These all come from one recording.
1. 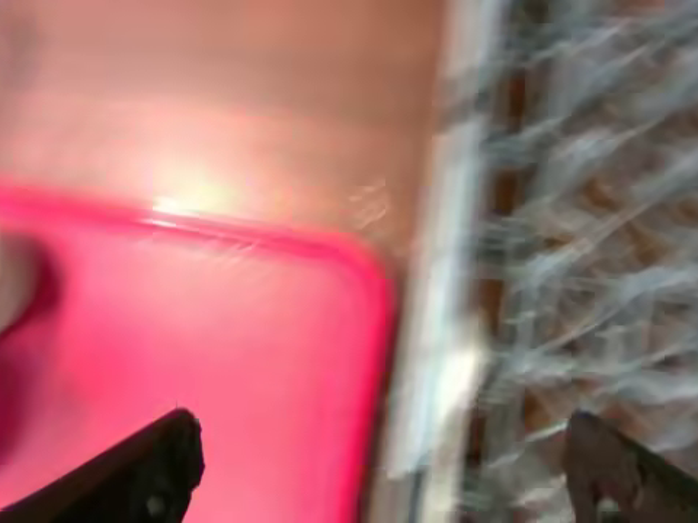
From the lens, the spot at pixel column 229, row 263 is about 347 millimeters away.
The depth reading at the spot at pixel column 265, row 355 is 331 millimeters.
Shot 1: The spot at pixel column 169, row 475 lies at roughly 84 millimeters from the camera.
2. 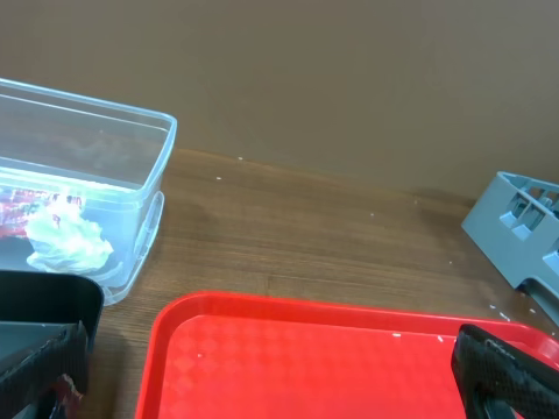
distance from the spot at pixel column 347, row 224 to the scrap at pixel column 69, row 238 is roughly 351 millimeters
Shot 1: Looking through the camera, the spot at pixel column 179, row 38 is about 392 millimeters away.
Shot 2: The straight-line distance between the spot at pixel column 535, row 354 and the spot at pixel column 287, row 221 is 303 millimeters.
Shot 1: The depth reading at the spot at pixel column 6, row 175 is 417 millimeters.
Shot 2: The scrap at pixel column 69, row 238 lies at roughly 280 millimeters from the camera.
